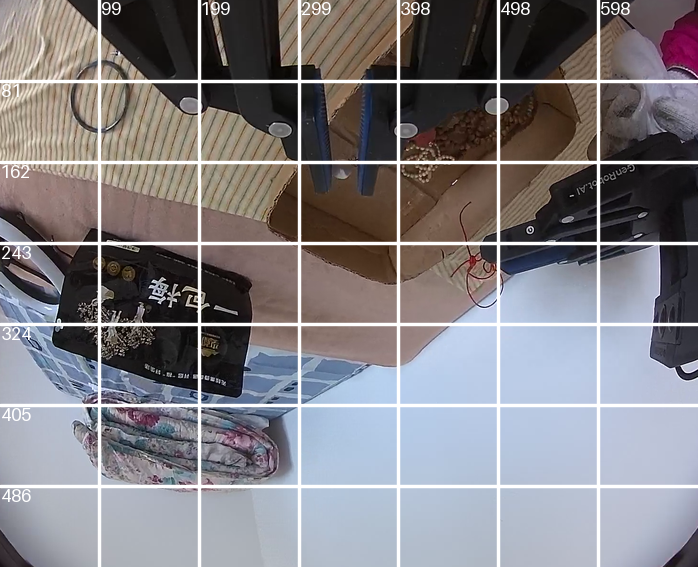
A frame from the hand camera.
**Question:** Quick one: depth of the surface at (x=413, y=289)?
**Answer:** Roughly 43.8 centimetres from the viewpoint.

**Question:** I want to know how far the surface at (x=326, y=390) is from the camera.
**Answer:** Maybe 86.3 centimetres.

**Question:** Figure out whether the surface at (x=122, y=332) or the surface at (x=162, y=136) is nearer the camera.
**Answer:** That's the surface at (x=162, y=136).

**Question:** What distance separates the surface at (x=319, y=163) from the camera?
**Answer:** About 9.0 centimetres from the camera.

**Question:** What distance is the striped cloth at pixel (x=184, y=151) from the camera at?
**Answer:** Somewhere near 21.5 centimetres.

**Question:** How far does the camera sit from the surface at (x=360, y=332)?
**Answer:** About 52.0 centimetres from the camera.

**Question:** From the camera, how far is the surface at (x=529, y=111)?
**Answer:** Roughly 21.0 centimetres from the viewpoint.

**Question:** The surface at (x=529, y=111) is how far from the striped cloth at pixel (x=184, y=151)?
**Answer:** Estimated: 33.0 centimetres.

